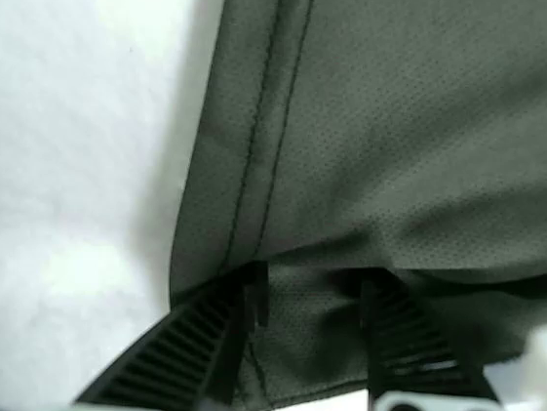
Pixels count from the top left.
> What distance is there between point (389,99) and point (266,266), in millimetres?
55 mm
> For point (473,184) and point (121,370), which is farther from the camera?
Point (473,184)
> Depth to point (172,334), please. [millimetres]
98 mm
